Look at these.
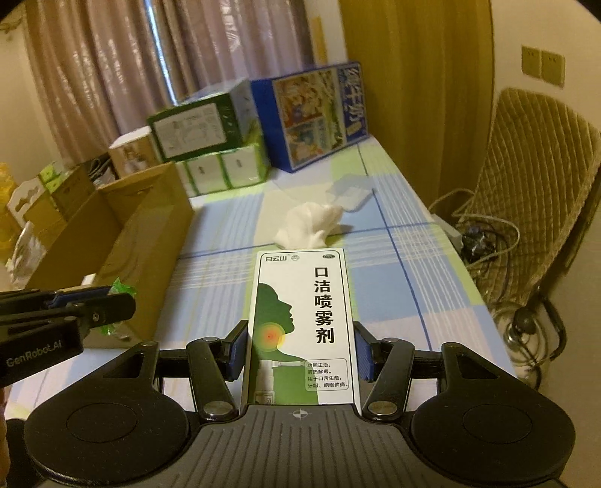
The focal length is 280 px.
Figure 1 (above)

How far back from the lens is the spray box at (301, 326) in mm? The spray box at (301, 326) sits about 130 mm away.
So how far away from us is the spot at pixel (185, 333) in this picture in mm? It's about 355 mm away.
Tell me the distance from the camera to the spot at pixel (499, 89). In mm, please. 615 mm or so.
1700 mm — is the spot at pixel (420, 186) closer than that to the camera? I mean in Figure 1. Yes
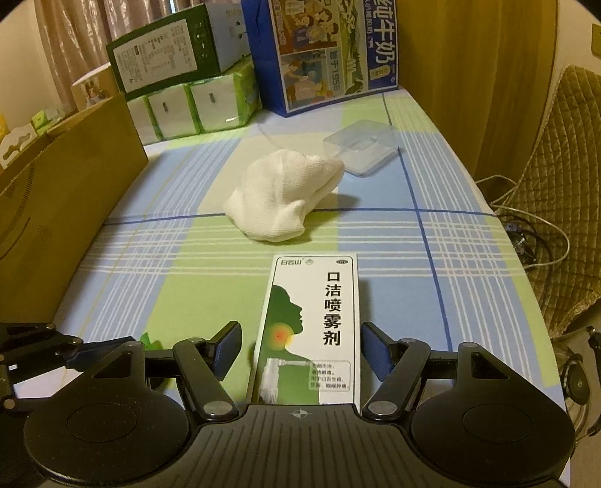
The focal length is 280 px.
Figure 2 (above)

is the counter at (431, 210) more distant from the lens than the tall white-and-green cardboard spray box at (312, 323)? Yes
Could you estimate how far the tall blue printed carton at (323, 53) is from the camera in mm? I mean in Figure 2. 373 mm or so.
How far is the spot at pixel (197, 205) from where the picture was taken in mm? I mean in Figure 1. It's about 612 mm away.
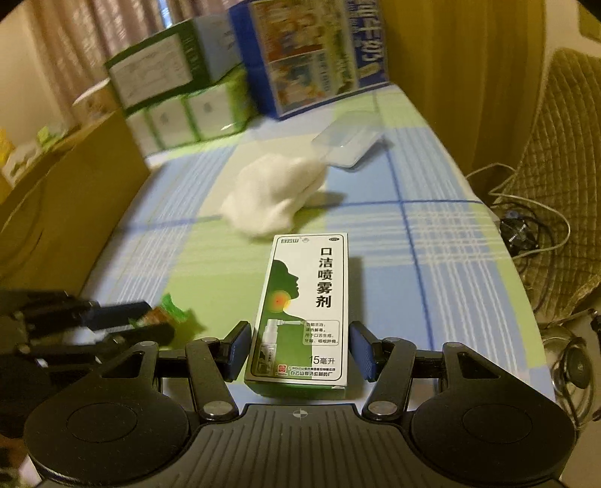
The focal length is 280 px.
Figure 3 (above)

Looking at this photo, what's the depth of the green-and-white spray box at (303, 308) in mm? It's 148 mm away.
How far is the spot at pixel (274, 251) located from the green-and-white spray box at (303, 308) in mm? ~47 mm
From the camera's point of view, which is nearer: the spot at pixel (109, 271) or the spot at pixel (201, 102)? The spot at pixel (109, 271) is the nearer one.
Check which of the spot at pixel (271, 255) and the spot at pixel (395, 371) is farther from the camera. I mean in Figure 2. The spot at pixel (271, 255) sits farther back.
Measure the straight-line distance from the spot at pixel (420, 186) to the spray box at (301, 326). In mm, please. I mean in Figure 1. Approximately 931 mm.
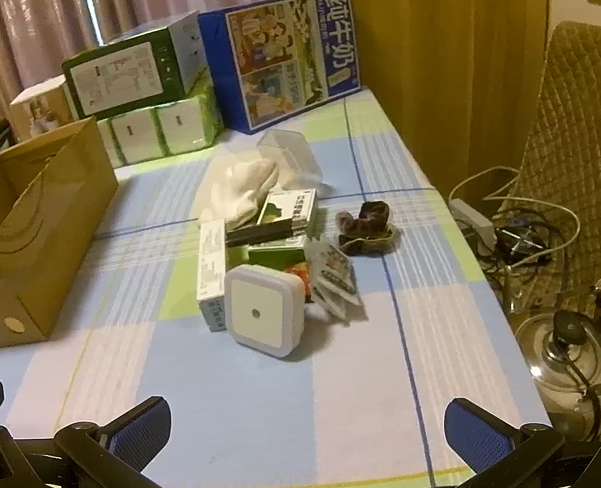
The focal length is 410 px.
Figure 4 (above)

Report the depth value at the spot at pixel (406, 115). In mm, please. Depth: 927 mm.
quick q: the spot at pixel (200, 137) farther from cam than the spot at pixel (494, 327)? Yes
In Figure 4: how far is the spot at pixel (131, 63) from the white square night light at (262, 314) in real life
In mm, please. Roughly 518 mm in a straight line.
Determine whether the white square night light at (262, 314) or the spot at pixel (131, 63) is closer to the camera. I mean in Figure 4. The white square night light at (262, 314) is the nearer one.
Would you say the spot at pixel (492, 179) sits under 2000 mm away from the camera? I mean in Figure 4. Yes
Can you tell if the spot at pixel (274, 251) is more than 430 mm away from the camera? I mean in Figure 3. No
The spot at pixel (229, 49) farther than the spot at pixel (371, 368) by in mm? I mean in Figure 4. Just about 314 mm.
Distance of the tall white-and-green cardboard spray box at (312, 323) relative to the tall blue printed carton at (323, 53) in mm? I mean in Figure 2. I get 446 mm.
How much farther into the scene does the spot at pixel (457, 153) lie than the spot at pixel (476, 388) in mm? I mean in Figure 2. 591 mm.
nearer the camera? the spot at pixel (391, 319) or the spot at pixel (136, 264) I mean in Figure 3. The spot at pixel (391, 319) is in front.
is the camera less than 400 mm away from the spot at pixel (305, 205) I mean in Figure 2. Yes
